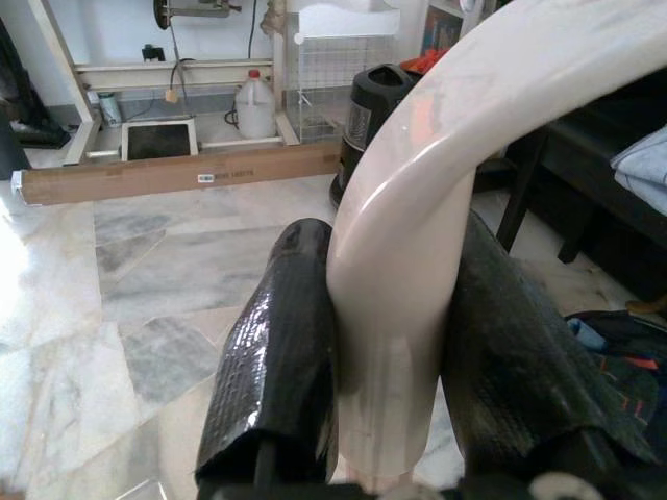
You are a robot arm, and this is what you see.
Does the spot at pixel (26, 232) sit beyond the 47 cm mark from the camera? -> Yes.
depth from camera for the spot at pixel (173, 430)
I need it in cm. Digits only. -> 75.3
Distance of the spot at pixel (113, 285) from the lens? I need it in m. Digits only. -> 1.013
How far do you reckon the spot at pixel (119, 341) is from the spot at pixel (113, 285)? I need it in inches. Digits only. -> 7.0
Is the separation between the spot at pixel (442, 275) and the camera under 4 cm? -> No.
